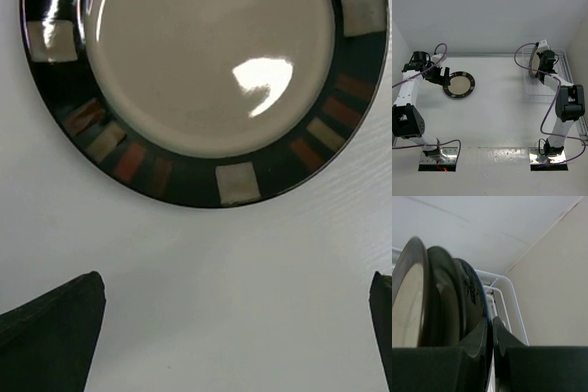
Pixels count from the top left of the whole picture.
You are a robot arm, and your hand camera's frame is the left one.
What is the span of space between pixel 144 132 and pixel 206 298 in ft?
0.408

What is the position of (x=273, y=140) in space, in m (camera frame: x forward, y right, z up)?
(0.309, 0.053, 0.037)

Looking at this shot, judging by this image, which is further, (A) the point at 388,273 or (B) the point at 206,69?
(A) the point at 388,273

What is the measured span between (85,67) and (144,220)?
0.341 ft

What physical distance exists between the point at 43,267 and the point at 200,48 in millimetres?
180

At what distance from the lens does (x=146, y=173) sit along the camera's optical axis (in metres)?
0.303

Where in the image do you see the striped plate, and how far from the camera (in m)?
(206, 56), 0.305 m

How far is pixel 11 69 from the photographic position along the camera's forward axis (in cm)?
30.8

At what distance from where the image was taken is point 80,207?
1.054 ft

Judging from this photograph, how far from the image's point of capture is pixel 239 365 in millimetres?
341

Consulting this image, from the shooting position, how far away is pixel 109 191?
1.050 feet

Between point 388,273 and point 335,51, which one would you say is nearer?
point 335,51

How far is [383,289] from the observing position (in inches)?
5.10

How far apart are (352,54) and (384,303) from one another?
0.707 feet

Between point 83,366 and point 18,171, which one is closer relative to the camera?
point 83,366

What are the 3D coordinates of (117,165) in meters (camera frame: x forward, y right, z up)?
(0.301, -0.049, 0.019)

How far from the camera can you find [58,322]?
0.120 metres

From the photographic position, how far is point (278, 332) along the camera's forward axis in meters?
0.338
